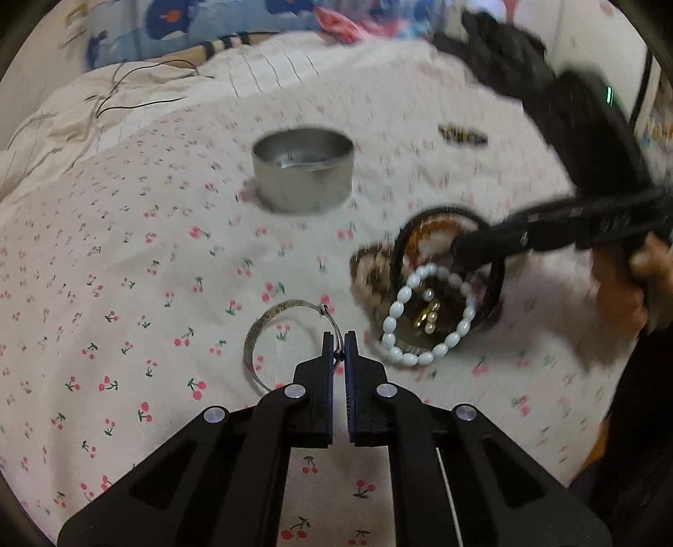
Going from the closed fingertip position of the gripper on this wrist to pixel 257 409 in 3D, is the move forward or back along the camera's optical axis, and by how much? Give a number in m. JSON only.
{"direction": "back", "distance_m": 0.059}

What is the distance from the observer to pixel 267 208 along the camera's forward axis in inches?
9.22

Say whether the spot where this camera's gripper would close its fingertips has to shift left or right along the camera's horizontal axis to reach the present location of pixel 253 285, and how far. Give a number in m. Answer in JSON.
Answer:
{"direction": "left", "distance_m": 0.060}

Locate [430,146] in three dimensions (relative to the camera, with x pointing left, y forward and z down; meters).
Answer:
(-0.136, 0.319, -0.182)

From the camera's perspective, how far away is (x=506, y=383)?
0.441 ft

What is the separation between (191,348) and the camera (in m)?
0.156

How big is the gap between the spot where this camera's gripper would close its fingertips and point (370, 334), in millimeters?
47

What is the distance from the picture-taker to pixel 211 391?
0.460 ft

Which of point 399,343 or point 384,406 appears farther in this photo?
point 399,343

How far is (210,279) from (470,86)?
3.073 feet

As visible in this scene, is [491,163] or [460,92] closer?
[491,163]

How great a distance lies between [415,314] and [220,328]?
0.444ft

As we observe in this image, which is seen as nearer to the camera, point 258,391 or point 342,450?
point 342,450

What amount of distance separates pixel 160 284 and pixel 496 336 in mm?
267

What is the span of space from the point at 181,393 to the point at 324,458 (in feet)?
0.326

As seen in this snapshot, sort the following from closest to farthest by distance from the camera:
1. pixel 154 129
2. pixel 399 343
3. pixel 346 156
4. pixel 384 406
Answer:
pixel 384 406, pixel 399 343, pixel 346 156, pixel 154 129

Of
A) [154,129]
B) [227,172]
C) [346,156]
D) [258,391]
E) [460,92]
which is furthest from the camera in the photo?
[460,92]

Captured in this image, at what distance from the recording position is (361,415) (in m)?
0.073

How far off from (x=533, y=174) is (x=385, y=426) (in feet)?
1.425

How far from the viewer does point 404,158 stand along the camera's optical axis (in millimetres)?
292

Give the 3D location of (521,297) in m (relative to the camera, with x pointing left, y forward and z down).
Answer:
(-0.162, 0.183, 0.020)

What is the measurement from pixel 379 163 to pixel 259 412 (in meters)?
0.284

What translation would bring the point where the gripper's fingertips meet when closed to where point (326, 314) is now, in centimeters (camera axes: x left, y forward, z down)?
(0.6, 4.5, -0.8)

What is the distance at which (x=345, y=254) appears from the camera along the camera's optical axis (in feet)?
0.666

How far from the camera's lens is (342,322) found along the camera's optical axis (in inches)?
6.89

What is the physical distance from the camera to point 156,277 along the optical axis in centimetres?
18.2

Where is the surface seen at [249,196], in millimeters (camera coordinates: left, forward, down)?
(86, 245, -79)
